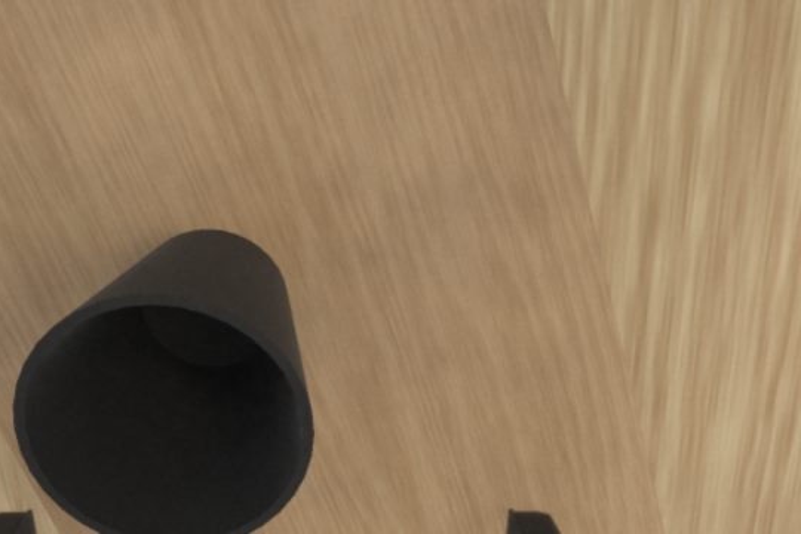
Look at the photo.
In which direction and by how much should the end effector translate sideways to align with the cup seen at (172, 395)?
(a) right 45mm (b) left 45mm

b

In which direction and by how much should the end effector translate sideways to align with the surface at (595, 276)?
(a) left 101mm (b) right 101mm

b

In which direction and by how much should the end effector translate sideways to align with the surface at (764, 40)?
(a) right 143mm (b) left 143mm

a

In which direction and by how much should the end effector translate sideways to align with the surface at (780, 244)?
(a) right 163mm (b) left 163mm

a

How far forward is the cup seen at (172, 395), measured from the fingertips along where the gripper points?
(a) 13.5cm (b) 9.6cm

a

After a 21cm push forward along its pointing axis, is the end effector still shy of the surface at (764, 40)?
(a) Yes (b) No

b

